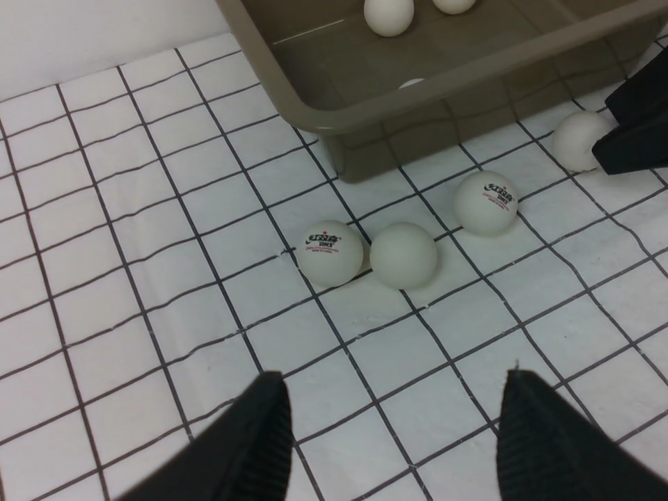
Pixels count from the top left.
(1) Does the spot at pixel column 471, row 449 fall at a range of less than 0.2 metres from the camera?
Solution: no
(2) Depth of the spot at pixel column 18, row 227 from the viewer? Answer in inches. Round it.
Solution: 17 inches, roughly.
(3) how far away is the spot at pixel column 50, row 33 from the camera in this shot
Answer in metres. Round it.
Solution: 0.49 metres, roughly.
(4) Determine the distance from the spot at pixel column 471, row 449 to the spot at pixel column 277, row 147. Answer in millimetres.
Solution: 249 millimetres
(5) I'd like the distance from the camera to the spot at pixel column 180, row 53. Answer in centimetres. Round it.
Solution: 52 centimetres.
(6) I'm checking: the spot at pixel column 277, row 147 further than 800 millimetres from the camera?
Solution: no
